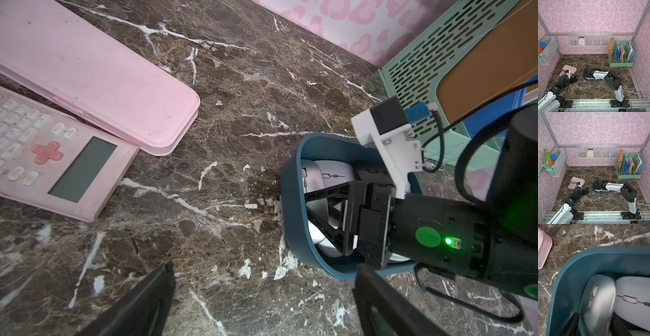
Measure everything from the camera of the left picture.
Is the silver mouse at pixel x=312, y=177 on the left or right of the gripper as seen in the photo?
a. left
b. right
b
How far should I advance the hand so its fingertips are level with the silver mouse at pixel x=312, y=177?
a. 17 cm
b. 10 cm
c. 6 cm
a
